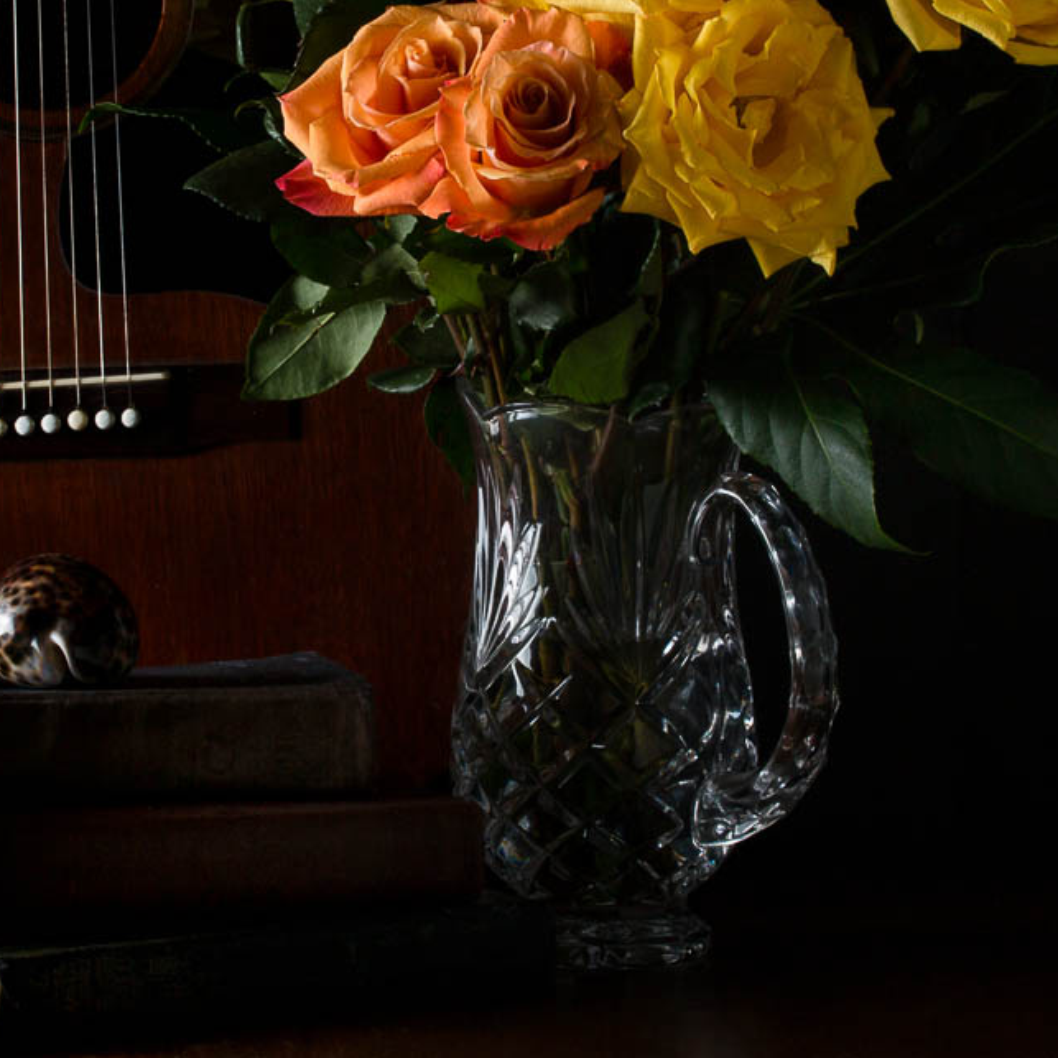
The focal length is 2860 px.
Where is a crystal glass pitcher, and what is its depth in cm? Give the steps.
Location: (627, 667)
Edges: (619, 410), (631, 963)
Apparent size = √((631 - 619)² + (963 - 410)²) = 553 px
Actual size ≈ 18.7 cm
Distance = focal length × actual size / apparent size = 2860 × 18.7 / 553 = 96.7 cm
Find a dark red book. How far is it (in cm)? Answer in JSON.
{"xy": [227, 971], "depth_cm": 88.6}
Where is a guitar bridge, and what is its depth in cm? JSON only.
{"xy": [86, 399], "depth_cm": 120.4}
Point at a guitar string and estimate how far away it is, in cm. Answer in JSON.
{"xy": [116, 63], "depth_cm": 125.3}
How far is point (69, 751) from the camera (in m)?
0.918
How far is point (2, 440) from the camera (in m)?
1.202
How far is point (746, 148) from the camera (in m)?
0.850
